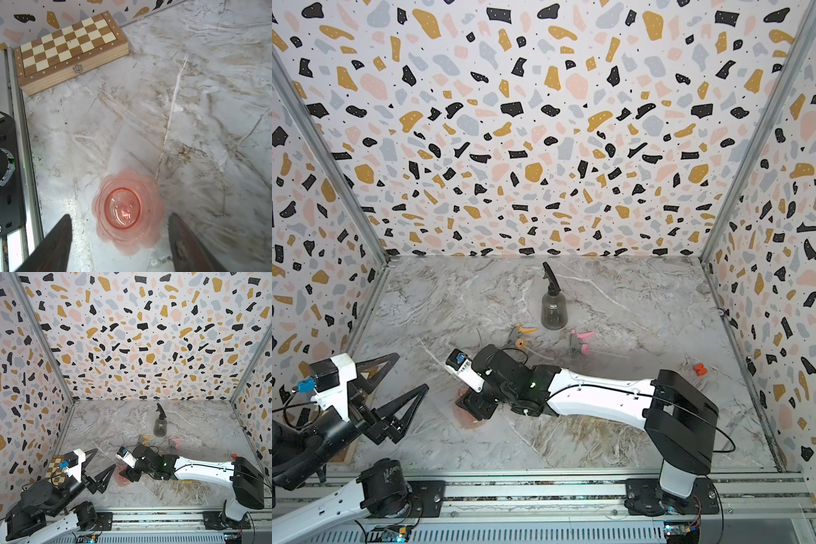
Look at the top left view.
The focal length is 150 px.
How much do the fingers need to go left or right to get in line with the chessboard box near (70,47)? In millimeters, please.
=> left: 113 millimeters
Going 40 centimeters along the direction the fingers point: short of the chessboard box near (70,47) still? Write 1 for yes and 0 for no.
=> 0
